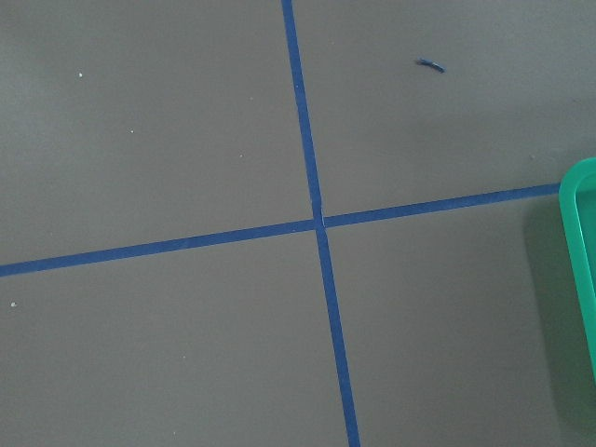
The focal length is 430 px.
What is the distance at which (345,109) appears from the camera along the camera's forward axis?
415 millimetres

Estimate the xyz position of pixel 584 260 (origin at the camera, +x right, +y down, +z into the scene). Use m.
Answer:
(0.243, 0.030, 0.365)

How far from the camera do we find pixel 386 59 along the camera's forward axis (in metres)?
0.42

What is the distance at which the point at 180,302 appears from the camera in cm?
39.4

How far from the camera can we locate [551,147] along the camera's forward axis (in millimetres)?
411

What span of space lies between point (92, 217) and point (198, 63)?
0.18 m

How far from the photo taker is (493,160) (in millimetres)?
409

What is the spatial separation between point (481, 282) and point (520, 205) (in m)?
0.08

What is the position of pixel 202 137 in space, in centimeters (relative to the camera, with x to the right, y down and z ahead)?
(-9.1, -8.4, 41.1)

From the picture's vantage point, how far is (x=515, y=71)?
0.42 metres

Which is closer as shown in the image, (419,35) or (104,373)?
(104,373)

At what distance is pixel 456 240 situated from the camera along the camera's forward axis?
40.1 centimetres

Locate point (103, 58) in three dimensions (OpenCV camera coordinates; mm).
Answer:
(-189, -162, 419)

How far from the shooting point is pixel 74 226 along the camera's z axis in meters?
0.40

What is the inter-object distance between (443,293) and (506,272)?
2.42 inches

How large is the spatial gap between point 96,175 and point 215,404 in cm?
23.8

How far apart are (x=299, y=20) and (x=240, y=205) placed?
0.626 ft

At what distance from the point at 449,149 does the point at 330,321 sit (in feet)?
0.65

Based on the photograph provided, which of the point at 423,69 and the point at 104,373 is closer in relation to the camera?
the point at 104,373

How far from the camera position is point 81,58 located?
0.42m

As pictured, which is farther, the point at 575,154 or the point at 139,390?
the point at 575,154
